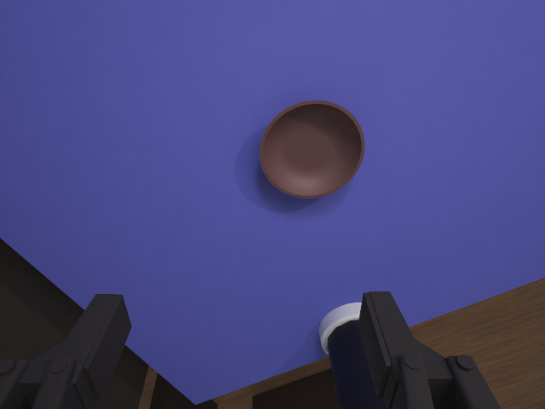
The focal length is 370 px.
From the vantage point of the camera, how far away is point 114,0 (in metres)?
0.27

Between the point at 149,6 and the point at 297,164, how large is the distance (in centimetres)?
17.3

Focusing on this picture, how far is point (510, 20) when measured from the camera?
0.29 meters

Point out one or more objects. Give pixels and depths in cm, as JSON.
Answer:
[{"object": "bowl", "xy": [312, 149], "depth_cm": 33.7}]

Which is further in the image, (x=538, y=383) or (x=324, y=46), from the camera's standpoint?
(x=538, y=383)

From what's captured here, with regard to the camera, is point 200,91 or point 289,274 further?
point 289,274

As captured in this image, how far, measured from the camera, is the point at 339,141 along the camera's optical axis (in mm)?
334

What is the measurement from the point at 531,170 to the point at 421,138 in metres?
0.12

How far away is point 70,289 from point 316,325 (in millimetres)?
292

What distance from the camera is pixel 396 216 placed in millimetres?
386

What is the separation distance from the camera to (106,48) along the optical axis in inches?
11.32

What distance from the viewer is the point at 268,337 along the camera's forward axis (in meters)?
0.48

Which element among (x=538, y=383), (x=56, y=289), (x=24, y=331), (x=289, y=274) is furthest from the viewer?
(x=538, y=383)

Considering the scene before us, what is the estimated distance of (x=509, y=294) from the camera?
1.40m

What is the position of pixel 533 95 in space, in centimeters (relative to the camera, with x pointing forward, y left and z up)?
(32.6, -23.0, 9.5)

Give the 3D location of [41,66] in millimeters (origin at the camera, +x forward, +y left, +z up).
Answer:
(291, 182, 109)

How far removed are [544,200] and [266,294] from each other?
12.35 inches

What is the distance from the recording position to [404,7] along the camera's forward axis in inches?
11.17
